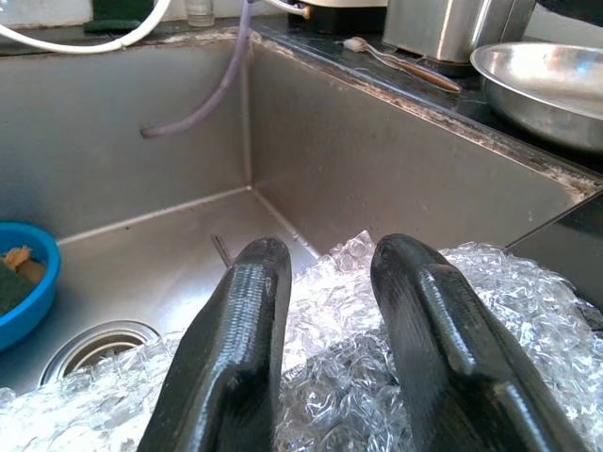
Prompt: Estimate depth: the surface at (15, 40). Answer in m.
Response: 0.35

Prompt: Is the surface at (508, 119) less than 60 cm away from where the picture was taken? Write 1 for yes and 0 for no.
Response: 1

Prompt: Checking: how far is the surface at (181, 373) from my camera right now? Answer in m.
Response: 0.06

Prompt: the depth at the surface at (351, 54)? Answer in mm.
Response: 390

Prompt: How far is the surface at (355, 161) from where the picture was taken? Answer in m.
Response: 0.37

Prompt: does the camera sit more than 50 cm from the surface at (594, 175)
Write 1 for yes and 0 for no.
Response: 0

